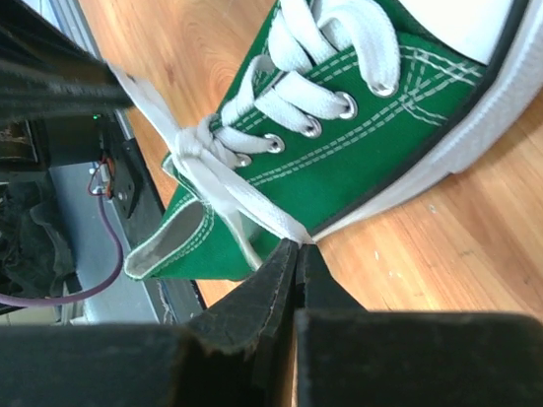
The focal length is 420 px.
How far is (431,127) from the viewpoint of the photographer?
123 millimetres

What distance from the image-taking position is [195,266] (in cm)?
23.5

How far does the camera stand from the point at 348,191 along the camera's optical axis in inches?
6.27

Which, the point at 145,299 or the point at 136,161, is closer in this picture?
the point at 136,161

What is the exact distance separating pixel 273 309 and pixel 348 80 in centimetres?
7.6

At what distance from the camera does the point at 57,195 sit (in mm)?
841

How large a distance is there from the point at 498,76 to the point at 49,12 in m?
0.686

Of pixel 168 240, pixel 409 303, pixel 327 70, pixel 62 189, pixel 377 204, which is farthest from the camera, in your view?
pixel 62 189

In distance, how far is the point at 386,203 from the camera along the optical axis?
15.9 centimetres

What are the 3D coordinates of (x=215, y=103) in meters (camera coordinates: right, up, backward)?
(-0.037, 0.067, -0.291)

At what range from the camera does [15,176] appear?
0.436 m

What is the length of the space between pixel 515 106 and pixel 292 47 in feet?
0.232

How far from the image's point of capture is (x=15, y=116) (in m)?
0.192

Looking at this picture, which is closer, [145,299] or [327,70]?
[327,70]

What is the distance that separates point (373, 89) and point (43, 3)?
27.01 inches

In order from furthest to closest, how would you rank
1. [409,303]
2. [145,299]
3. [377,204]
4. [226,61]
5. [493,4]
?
1. [145,299]
2. [226,61]
3. [409,303]
4. [377,204]
5. [493,4]

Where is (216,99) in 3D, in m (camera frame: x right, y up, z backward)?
(-0.036, 0.070, -0.288)

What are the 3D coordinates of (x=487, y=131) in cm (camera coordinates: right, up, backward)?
(6.4, 2.1, -11.9)

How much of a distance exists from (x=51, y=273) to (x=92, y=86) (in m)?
0.752

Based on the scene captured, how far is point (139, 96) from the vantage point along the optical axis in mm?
207

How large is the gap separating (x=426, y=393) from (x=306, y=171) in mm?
137

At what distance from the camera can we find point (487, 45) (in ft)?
0.330

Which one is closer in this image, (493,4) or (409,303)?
(493,4)
